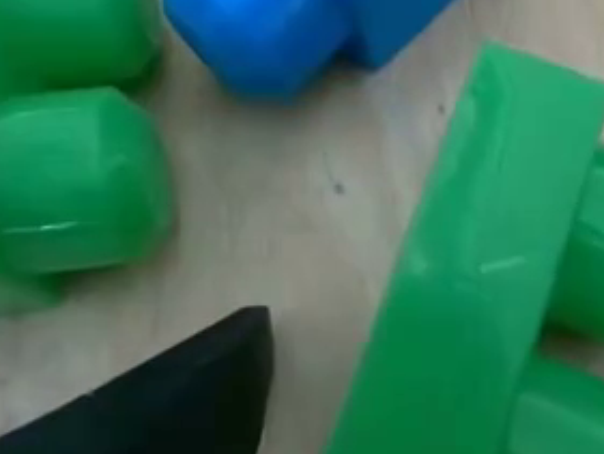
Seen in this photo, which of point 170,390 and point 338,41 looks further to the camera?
point 338,41

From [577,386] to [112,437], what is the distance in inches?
1.97

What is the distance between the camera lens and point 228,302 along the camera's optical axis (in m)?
0.11

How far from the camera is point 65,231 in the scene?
3.61 inches

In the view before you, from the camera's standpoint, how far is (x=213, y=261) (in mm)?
109

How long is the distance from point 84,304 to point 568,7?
0.293 ft

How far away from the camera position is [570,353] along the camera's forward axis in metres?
0.10

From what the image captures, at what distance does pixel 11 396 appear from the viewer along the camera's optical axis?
0.360 feet

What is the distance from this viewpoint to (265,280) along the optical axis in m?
0.11

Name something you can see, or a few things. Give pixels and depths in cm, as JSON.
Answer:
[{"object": "green brick", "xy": [476, 332], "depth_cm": 7.5}]

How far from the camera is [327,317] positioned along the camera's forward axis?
104 millimetres

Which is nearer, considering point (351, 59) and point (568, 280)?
point (568, 280)

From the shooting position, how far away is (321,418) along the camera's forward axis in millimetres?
101

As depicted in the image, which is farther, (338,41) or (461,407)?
(338,41)

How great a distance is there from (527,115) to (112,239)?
2.12 inches

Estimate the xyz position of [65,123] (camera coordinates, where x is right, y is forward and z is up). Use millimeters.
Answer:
(-27, 88, 12)

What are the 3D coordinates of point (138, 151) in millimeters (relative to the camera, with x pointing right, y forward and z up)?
(-20, 91, 9)
